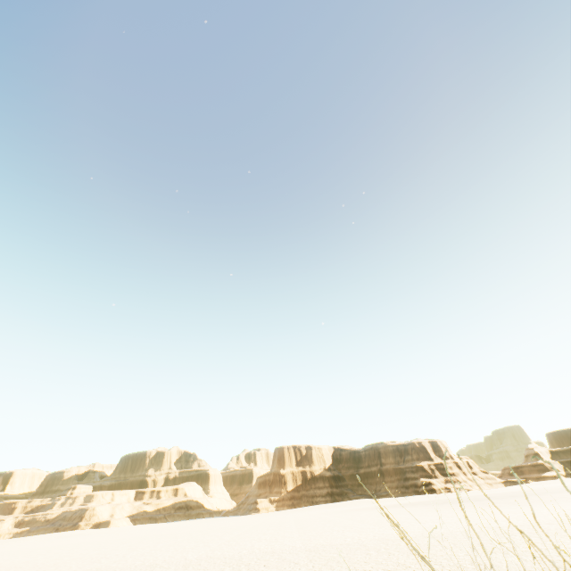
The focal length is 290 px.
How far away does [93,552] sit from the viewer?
16.1m

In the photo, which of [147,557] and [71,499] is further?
[71,499]

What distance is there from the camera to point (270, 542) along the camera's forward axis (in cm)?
1206

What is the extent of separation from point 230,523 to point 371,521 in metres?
30.8

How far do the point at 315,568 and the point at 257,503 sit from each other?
261 feet

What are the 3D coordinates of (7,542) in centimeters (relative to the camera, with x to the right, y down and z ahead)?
(-4983, 4599, 5119)

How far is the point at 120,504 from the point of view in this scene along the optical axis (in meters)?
70.1

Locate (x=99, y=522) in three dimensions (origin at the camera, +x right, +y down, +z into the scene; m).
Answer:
(-41.17, 52.43, 63.19)

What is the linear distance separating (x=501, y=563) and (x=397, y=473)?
294 ft

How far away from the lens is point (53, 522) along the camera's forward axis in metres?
65.0

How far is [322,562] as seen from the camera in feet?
22.3

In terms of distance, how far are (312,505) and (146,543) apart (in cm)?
6733

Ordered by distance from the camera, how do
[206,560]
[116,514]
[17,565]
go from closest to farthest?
[206,560]
[17,565]
[116,514]

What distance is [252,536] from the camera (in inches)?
606

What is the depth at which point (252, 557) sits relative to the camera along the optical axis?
8664 mm

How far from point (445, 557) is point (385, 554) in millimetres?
1552

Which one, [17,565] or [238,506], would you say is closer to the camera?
[17,565]

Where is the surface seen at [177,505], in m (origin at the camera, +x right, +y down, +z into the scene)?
(-28.64, 58.11, 75.44)

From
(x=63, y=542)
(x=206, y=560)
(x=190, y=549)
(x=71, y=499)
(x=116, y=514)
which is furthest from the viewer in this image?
(x=71, y=499)

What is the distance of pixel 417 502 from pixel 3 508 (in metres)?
96.1

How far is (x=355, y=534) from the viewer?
11.4 m

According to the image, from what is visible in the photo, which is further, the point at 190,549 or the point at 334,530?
the point at 334,530

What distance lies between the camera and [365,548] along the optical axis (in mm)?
8094
